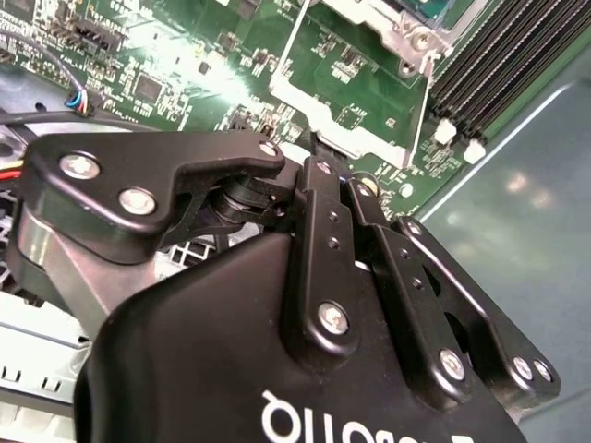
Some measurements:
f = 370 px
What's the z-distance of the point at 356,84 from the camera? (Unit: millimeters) 175
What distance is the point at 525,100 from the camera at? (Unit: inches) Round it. 7
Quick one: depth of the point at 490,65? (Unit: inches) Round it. 7
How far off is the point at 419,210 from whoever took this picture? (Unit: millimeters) 220
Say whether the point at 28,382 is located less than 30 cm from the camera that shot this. yes
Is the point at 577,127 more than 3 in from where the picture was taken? yes
